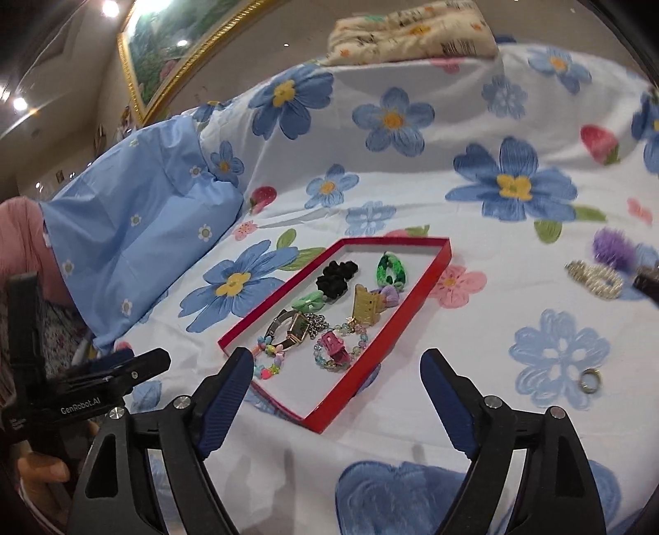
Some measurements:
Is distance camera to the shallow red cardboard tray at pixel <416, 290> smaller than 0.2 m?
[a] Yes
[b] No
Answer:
b
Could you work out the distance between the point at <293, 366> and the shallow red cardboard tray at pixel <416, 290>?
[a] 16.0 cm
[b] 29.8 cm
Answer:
a
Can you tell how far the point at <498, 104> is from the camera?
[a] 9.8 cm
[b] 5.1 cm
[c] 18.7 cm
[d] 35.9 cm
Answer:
d
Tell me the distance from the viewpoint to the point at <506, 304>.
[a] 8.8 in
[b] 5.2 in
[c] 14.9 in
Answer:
a
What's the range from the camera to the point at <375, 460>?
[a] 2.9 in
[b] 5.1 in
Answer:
b
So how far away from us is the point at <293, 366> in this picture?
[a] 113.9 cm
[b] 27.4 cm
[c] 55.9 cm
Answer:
b
